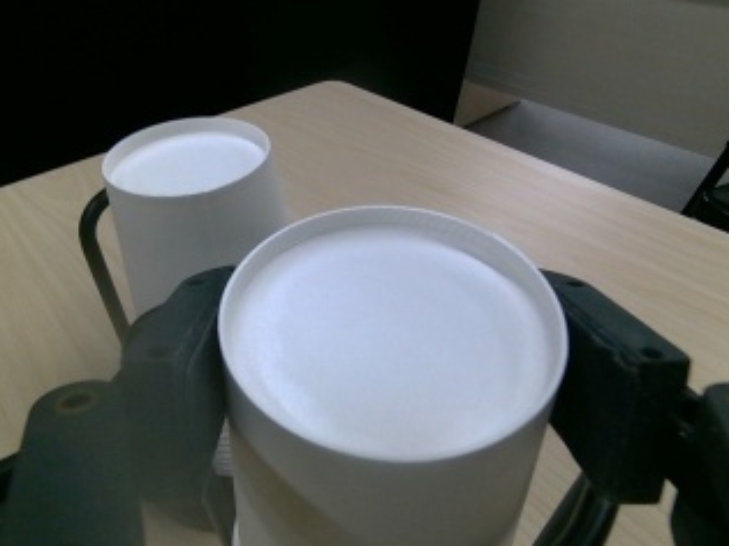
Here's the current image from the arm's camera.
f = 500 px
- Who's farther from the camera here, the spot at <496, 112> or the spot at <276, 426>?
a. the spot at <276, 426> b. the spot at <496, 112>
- b. the spot at <496, 112>
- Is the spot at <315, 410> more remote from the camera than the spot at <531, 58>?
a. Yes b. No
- b. No
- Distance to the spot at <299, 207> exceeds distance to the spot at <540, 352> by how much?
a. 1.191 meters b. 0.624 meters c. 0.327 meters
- c. 0.327 meters
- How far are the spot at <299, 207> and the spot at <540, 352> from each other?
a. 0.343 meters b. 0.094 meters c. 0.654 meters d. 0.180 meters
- a. 0.343 meters
